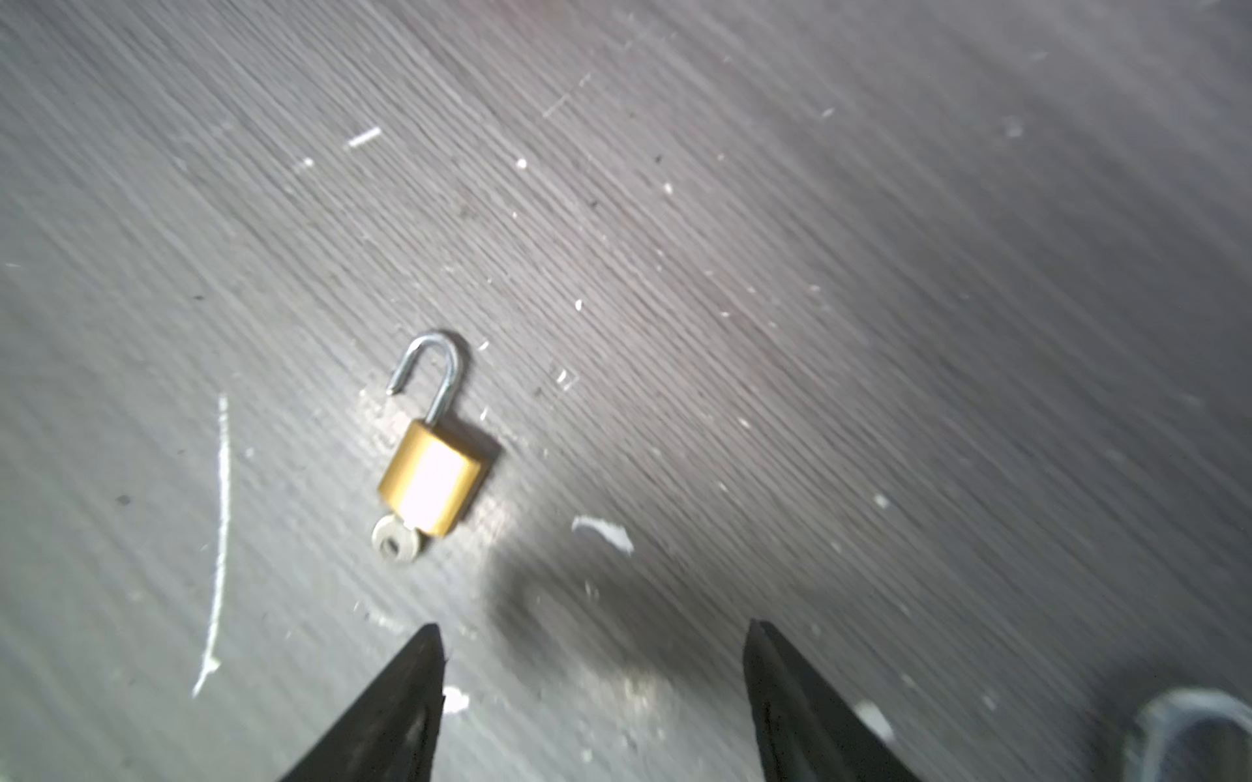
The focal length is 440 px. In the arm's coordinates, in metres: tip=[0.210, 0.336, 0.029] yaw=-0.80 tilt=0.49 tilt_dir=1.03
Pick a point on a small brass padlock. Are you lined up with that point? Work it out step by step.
Small brass padlock: at (434, 484)
Where the gripper would land: (602, 609)
Error right in the picture: about -0.040 m
Error up in the picture: about 0.031 m
Picture right, in the arm's axes = (cos(yaw), sin(yaw)) = (cos(-0.80), sin(-0.80)) = (0.697, -0.717)
Picture up, in the arm's axes = (-sin(yaw), cos(yaw)) = (0.717, 0.697)
Move = error right * picture right + error up * picture up = -0.040 * (0.697, -0.717) + 0.031 * (0.717, 0.697) = (-0.006, 0.050) m
New position = tip + move = (0.210, 0.336) + (-0.006, 0.050) = (0.204, 0.386) m
Distance to move = sqrt((-0.006)^2 + 0.050^2) = 0.050 m
Lined up (within 0.02 m)? 0.050 >= 0.02, so no
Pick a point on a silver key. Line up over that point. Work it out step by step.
Silver key: at (395, 541)
Where the gripper would land: (602, 609)
Error right in the picture: about -0.053 m
Error up in the picture: about 0.015 m
Picture right, in the arm's axes = (cos(yaw), sin(yaw)) = (cos(-0.80), sin(-0.80)) = (0.697, -0.717)
Picture up, in the arm's axes = (-sin(yaw), cos(yaw)) = (0.717, 0.697)
Move = error right * picture right + error up * picture up = -0.053 * (0.697, -0.717) + 0.015 * (0.717, 0.697) = (-0.026, 0.048) m
New position = tip + move = (0.210, 0.336) + (-0.026, 0.048) = (0.184, 0.384) m
Distance to move = sqrt((-0.026)^2 + 0.048^2) = 0.055 m
Lined up to begin with (within 0.02 m)? 0.055 >= 0.02, so no
